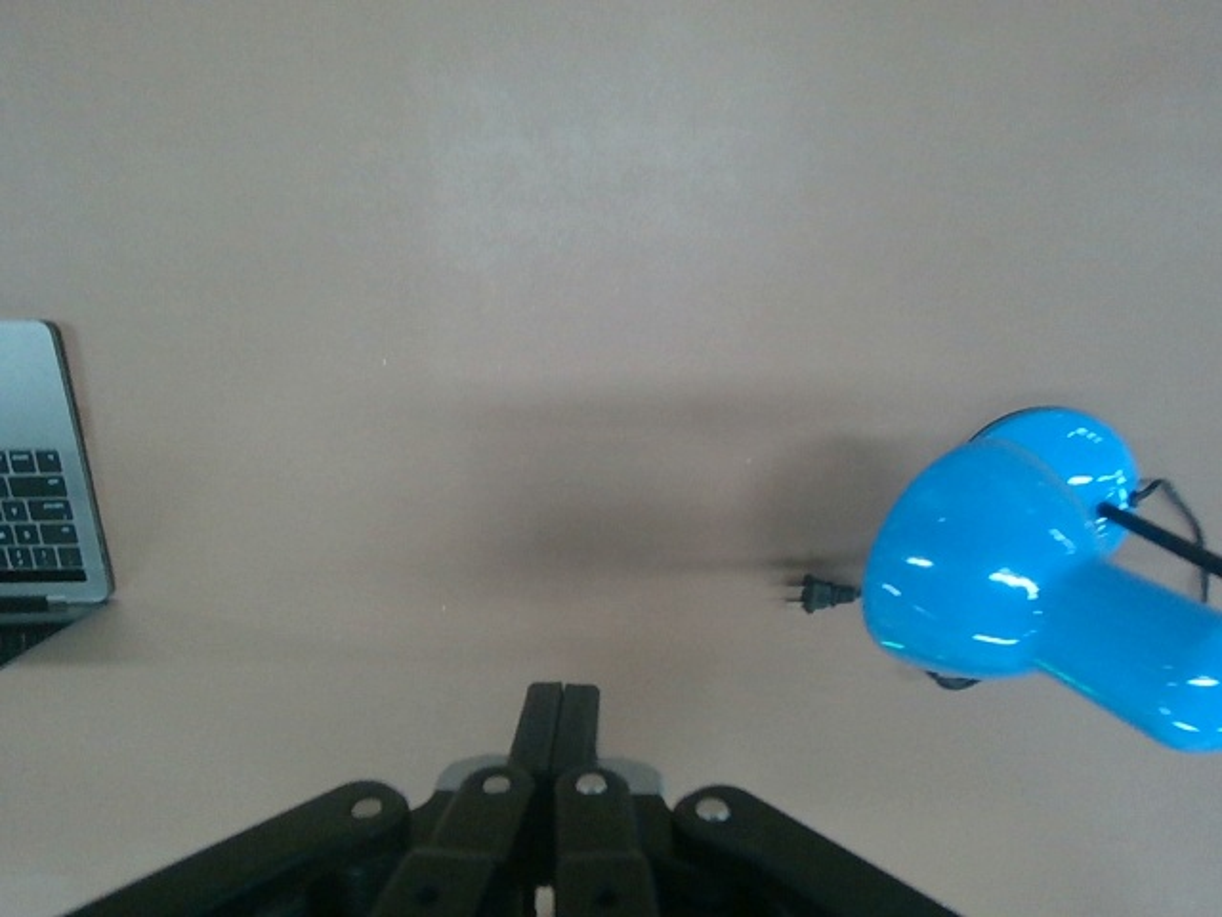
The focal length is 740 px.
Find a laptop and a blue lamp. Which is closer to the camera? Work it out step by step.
Laptop: at (52, 545), depth ≈ 54.7 cm
Blue lamp: at (995, 581), depth ≈ 30.4 cm
Depths: 30.4 < 54.7
Answer: blue lamp
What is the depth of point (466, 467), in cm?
54.1
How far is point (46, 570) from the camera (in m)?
0.551
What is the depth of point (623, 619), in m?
0.572
